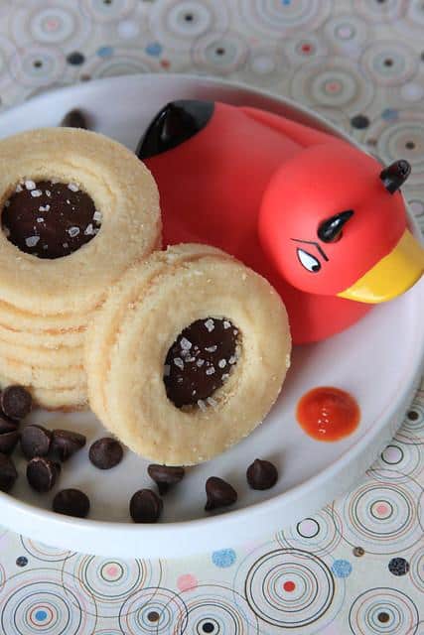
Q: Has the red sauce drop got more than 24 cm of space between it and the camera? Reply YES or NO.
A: YES
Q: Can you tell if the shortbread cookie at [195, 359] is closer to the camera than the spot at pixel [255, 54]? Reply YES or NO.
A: YES
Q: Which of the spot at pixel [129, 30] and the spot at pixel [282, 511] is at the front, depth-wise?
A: the spot at pixel [282, 511]
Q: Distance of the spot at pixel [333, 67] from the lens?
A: approx. 48 cm
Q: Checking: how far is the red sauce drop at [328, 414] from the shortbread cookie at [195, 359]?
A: approx. 4 cm
